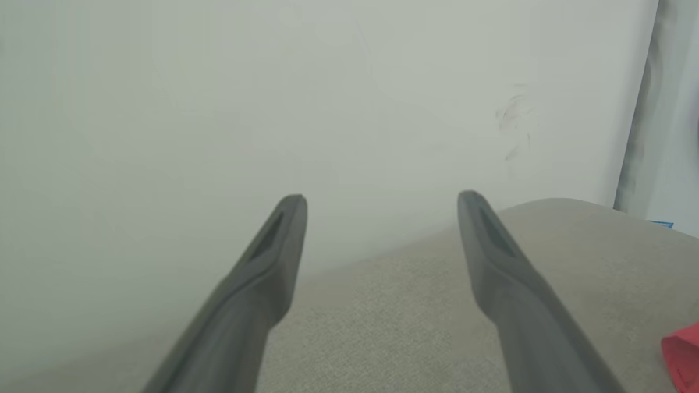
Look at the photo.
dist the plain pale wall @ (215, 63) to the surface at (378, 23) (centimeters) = 23.6
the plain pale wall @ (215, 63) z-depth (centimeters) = 47.3
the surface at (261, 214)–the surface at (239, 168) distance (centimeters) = 7.5
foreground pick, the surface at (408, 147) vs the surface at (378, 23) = surface at (378, 23)
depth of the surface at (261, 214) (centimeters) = 56.2
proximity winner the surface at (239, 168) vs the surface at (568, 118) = surface at (239, 168)
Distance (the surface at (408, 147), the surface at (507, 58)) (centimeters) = 27.2
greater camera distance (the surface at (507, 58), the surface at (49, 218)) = surface at (507, 58)
